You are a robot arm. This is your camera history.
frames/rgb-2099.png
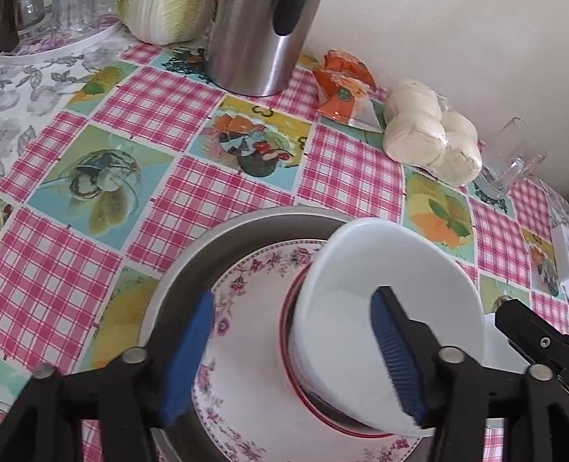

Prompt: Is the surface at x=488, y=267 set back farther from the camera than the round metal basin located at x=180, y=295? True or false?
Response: True.

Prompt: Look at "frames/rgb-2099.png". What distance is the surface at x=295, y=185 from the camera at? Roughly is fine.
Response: 0.33 m.

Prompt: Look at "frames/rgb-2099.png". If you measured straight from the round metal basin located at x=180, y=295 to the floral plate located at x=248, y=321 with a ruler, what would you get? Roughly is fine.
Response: 0.05 m.

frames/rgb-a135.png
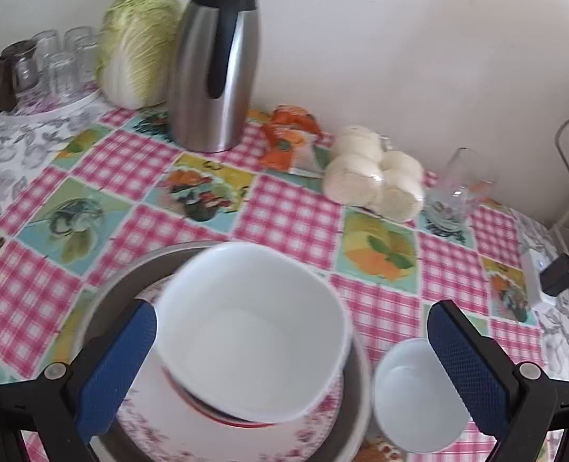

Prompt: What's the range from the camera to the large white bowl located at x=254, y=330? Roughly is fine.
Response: 0.24 m.

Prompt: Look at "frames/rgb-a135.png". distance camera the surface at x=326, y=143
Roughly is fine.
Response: 0.54 m.

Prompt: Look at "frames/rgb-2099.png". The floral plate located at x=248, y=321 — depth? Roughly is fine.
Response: 0.22 m.

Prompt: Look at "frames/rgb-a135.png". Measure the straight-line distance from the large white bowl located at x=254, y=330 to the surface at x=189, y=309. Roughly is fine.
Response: 0.06 m.

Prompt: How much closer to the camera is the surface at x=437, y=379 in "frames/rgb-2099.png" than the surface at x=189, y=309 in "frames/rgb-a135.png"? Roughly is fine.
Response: 0.14 m.

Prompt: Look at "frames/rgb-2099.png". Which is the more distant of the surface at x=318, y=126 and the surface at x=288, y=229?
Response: The surface at x=318, y=126.

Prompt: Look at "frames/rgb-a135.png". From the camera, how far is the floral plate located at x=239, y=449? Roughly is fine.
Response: 0.20 m.

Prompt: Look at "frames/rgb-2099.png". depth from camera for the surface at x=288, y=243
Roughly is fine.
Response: 0.23 m.

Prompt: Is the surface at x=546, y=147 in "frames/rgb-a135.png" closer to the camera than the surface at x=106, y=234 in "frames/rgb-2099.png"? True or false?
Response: False.

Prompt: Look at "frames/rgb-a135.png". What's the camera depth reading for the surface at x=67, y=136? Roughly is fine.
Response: 0.41 m.

